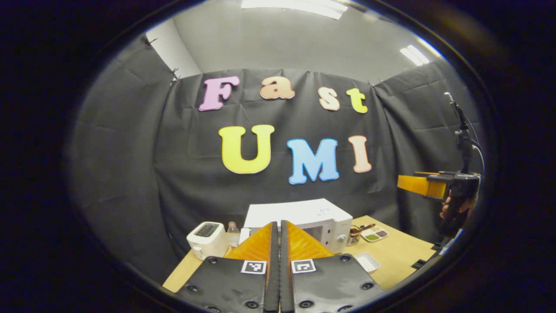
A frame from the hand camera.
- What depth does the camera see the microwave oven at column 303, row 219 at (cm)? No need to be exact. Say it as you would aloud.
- Fifty centimetres
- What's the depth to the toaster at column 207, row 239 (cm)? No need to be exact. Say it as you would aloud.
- Forty-four centimetres
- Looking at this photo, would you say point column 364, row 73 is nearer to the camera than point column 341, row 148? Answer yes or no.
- No
